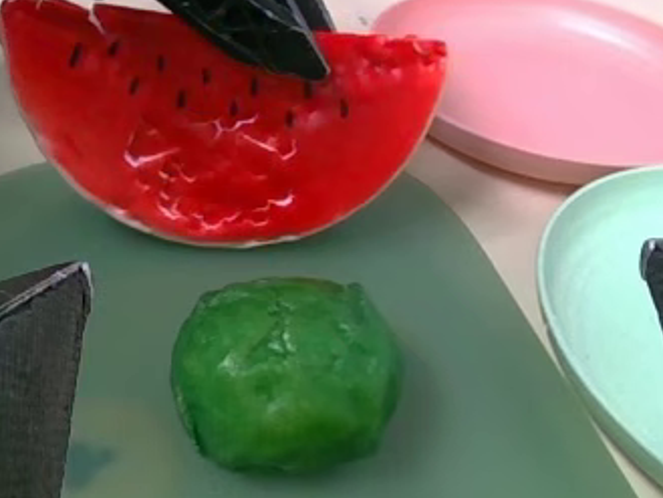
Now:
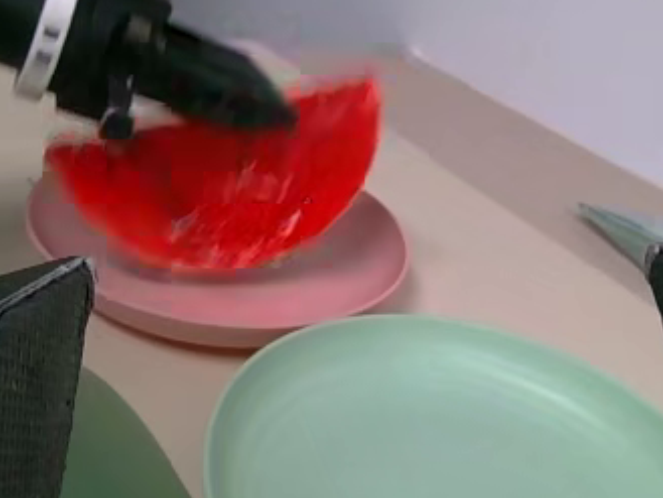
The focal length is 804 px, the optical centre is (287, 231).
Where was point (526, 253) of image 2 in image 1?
out of view
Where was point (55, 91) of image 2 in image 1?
moved
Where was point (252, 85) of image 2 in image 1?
moved
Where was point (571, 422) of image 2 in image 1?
out of view
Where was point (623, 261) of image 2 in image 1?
out of view
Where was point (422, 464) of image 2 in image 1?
out of view
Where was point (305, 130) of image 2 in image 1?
moved
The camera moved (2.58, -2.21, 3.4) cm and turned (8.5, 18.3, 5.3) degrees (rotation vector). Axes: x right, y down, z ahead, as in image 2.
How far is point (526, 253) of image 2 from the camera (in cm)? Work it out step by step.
In image 1: out of view, so can't triangulate
Depth ≈ 50.3 cm
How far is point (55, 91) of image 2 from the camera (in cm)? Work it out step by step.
In image 1: it moved, so can't triangulate
Depth ≈ 33.3 cm
